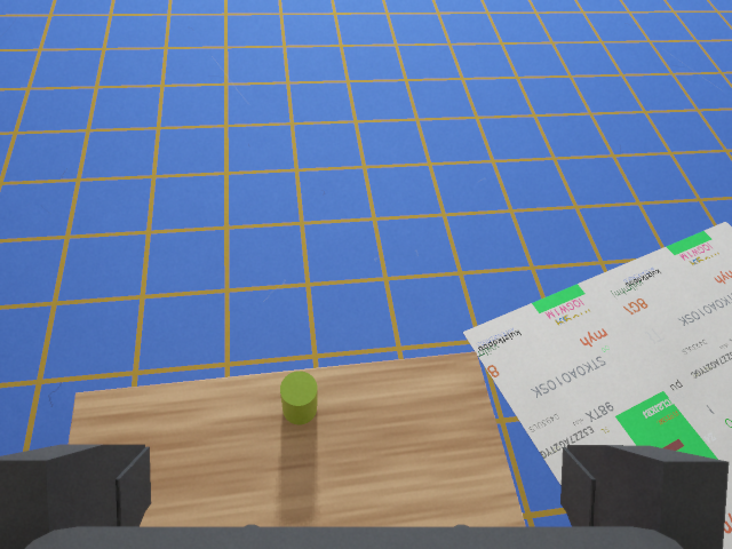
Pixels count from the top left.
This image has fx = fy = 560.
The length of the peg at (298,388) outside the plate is 2.1 cm.
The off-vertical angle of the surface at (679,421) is 90 deg.
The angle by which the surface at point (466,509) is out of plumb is 90 deg.
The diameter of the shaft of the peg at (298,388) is 1.4 cm.
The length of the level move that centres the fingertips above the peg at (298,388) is 5.1 cm.
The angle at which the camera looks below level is 56 deg.
